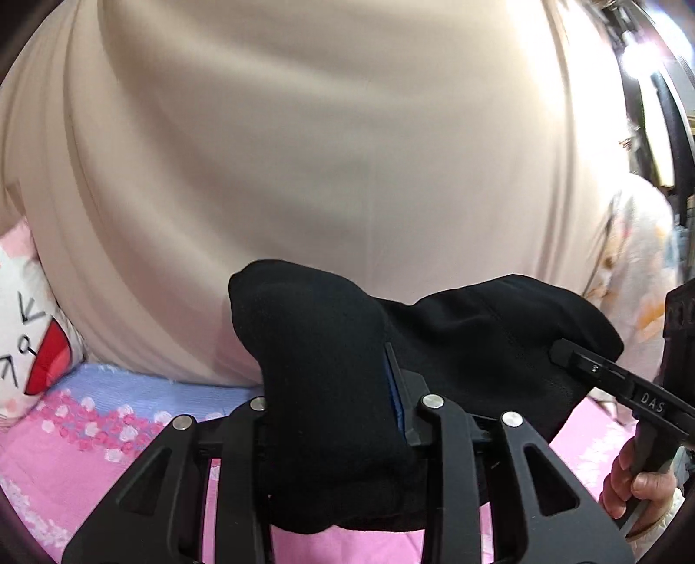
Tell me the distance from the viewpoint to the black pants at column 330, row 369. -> Estimated at 8.6 centimetres.
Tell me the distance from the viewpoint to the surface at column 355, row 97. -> Estimated at 23.2 centimetres.
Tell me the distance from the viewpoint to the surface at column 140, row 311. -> Estimated at 33.0 centimetres.
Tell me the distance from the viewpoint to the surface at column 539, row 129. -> Estimated at 29.8 centimetres.
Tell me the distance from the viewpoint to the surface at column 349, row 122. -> Estimated at 24.5 centimetres.
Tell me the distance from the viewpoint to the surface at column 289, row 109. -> Estimated at 22.5 centimetres.
